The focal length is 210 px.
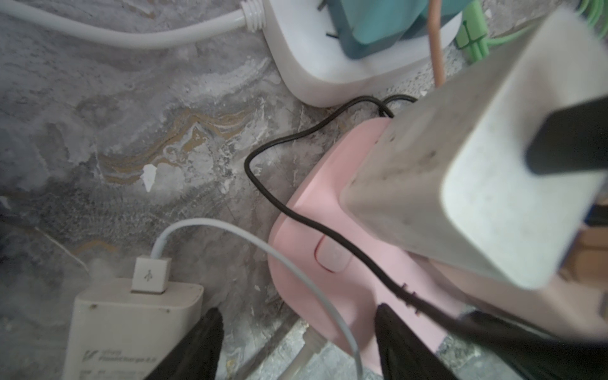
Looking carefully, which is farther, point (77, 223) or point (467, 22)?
point (467, 22)

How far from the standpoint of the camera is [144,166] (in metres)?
0.109

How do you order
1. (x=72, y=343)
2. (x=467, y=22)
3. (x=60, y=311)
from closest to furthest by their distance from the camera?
(x=72, y=343) < (x=60, y=311) < (x=467, y=22)

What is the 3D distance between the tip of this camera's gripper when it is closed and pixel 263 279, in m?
0.032

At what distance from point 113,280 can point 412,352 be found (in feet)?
0.429

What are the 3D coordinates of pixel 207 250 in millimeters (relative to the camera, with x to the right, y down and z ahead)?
(-48, 28, 114)

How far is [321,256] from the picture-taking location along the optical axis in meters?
0.092

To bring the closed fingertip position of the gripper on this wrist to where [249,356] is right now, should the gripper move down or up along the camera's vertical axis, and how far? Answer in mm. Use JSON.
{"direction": "down", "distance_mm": 32}

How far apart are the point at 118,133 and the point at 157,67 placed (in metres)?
0.038

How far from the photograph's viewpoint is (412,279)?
10.0 cm

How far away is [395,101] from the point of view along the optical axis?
0.135 meters

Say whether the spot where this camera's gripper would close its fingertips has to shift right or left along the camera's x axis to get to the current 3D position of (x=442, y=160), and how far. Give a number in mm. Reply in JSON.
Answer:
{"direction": "right", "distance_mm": 31}

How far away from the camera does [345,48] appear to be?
94mm

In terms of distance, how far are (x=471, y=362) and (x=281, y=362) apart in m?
0.129

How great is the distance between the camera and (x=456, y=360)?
0.140 m

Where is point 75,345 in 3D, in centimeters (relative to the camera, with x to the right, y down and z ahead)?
(-8.6, 5.4, 8.1)

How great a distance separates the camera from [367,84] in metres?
0.109

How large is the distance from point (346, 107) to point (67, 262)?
0.162 metres

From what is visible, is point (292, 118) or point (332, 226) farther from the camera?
point (292, 118)

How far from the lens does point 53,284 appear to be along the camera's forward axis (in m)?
0.102

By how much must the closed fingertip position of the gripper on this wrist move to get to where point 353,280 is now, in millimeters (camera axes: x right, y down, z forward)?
(25, -15, 0)

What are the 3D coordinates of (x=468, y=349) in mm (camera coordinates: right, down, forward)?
(114, 97, 142)

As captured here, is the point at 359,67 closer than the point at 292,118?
Yes

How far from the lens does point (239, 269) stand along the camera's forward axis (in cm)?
11.7

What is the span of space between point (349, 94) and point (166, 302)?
5.00 inches

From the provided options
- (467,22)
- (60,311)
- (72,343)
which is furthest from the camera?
(467,22)

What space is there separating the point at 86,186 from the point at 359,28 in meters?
0.141
